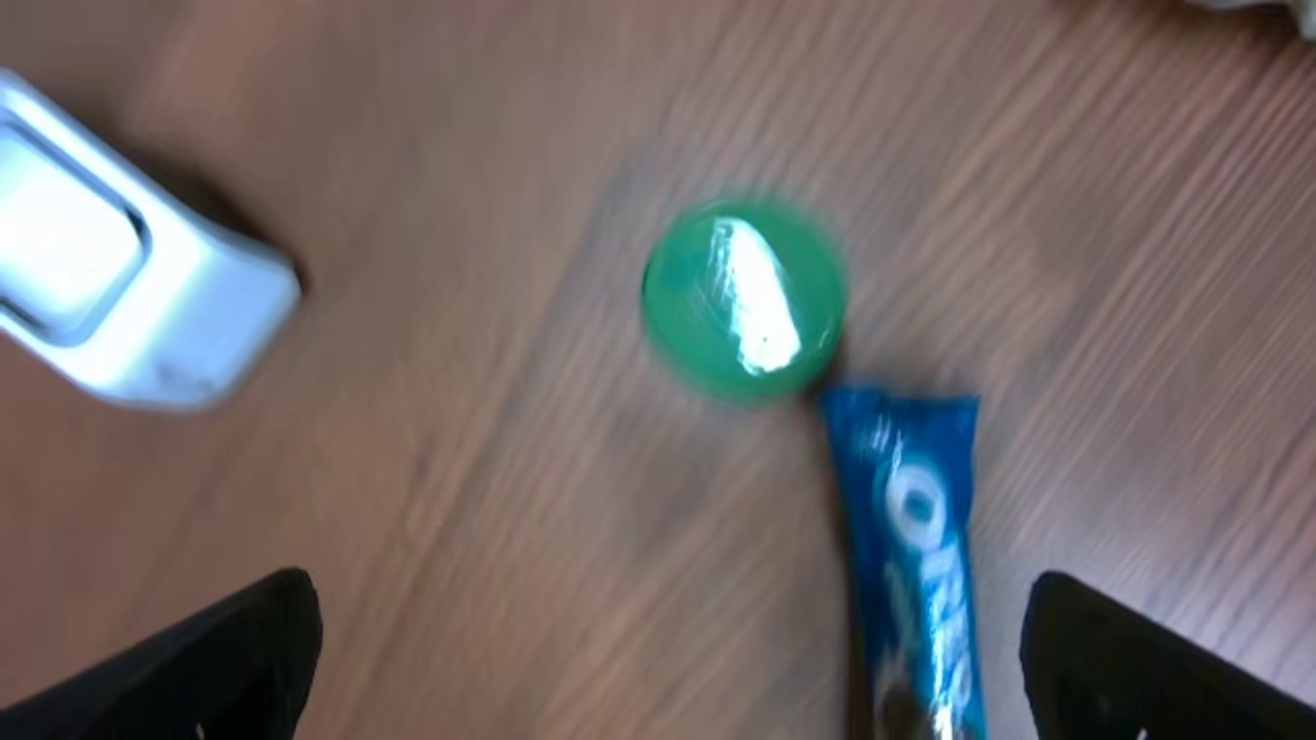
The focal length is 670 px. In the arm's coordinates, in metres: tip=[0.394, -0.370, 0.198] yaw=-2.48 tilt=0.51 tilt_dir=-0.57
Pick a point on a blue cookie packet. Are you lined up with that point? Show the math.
Blue cookie packet: at (901, 438)
Where the gripper would land: (742, 459)
Error right in the image ≈ 0.061 m
Error up in the image ≈ 0.012 m
Image right, in the arm's axes = (cos(yaw), sin(yaw)) = (cos(-2.48), sin(-2.48)) = (-0.789, -0.614)
Image up, in the arm's axes = (-sin(yaw), cos(yaw)) = (0.614, -0.789)
Move = error right * image right + error up * image up = 0.061 * (-0.789, -0.614) + 0.012 * (0.614, -0.789) = (-0.041, -0.047) m
Target = tip + move = (0.394, -0.370) + (-0.041, -0.047) = (0.353, -0.417) m
Length of the move = sqrt((-0.041)^2 + (-0.047)^2) = 0.062 m
Lined up (within 0.02 m)? 0.062 >= 0.02, so no
